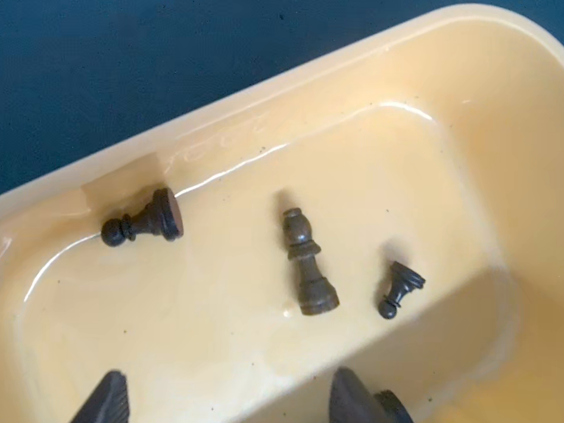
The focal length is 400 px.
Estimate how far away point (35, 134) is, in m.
0.17
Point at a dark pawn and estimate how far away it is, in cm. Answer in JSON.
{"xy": [158, 220], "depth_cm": 16.0}
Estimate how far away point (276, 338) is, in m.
0.18
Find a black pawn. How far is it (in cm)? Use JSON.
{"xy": [405, 280], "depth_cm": 17.7}
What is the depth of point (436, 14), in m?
0.14
